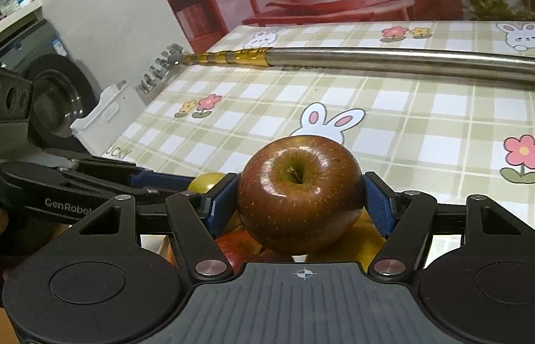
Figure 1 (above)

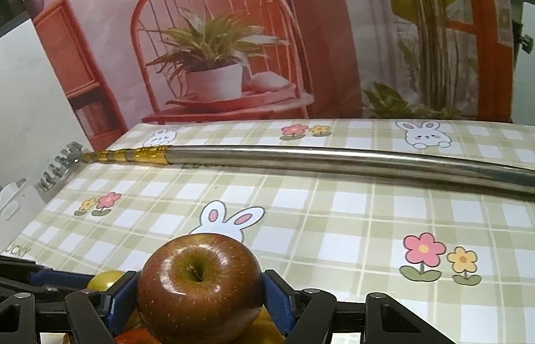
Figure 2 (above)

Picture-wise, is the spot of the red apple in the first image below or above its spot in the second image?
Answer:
above
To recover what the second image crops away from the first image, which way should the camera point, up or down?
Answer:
down
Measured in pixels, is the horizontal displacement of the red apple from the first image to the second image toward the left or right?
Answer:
left
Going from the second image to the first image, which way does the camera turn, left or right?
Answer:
left
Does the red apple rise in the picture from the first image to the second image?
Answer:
no
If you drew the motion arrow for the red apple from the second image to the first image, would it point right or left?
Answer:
right
